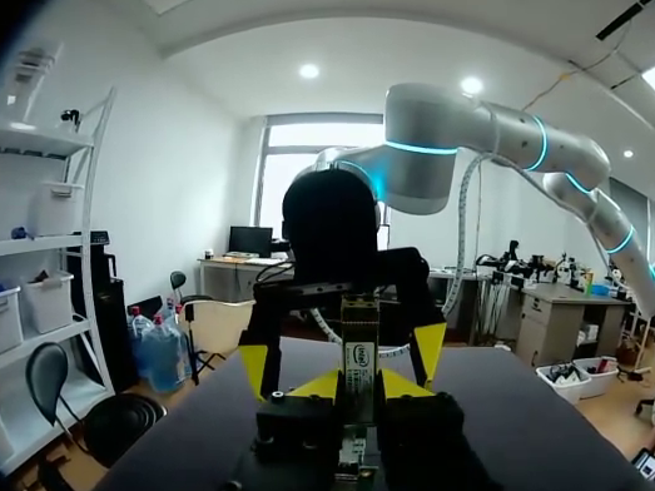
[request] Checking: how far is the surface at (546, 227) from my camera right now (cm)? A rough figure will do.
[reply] Looks like 233 cm.
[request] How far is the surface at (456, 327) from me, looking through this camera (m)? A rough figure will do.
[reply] 2.62 m.
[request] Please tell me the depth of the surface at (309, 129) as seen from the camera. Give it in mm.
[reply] Approximately 3191 mm.
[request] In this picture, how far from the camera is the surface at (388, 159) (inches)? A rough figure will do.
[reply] 12 in or so.
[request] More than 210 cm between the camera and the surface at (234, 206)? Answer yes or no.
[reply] yes
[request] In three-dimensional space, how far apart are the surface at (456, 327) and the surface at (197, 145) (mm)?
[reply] roughly 3489 mm
